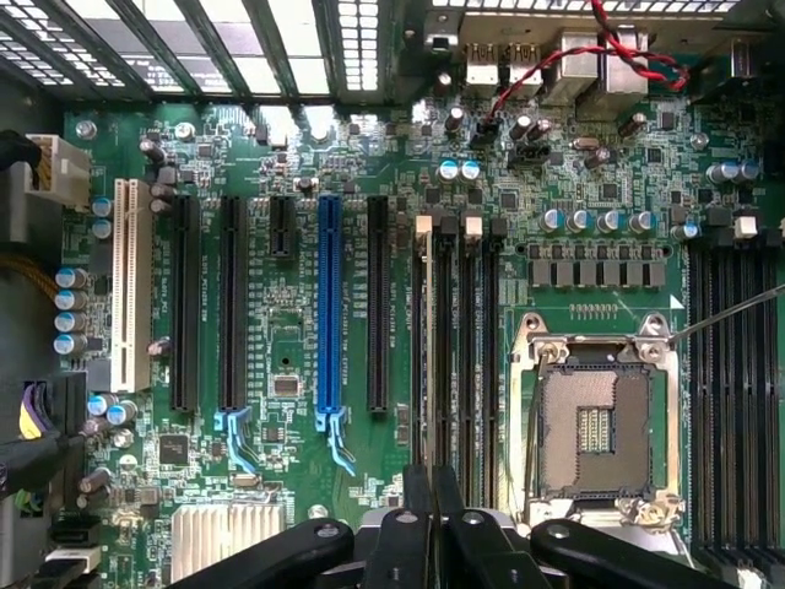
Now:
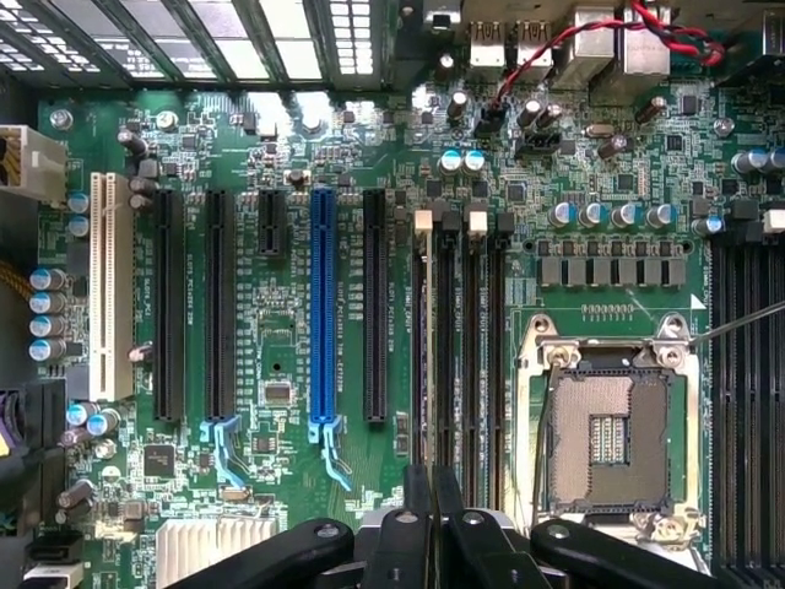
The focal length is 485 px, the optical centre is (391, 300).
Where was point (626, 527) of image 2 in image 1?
[611, 511]
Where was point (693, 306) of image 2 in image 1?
[672, 305]
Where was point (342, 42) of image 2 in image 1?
[350, 61]
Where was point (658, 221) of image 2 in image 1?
[639, 227]
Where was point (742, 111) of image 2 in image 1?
[716, 126]
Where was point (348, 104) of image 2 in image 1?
[354, 118]
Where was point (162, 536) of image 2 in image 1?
[177, 520]
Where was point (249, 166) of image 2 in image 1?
[261, 174]
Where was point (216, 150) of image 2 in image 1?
[230, 159]
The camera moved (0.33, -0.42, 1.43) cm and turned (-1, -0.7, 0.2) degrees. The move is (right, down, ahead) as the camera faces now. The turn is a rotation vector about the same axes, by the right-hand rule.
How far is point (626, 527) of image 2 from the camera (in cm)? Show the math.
Same point in image 1: (611, 511)
Lens distortion: small
Corrected for the turn = (611, 511) rotated by (1, 0.7, -0.2) degrees = (617, 501)
Disparity in y = 501 - 527 = -26 px
Pixels from centre = 501 - 300 = 201 px
Depth = (focal length * move down - pixels from centre * move ahead) / disparity = (485 * (-0.42) - 201 * 1.43) / (-26) = (-203.7 - 287.43) / (-26) = -491.13 / (-26) = 18.9 cm
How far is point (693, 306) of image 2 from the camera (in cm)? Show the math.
Same point in image 1: (672, 305)
Lens distortion: small
Corrected for the turn = (672, 305) rotated by (1, 0.7, -0.2) degrees = (680, 296)
Disparity in x = 680 - 693 = -13 px
Pixels from centre = 680 - 391 = 289 px
Depth = (focal length * move right - pixels from centre * move ahead) / disparity = (485 * 0.33 - 289 * 1.43) / (-13) = (160.05 - 413.27) / (-13) = -253.22 / (-13) = 19.5 cm
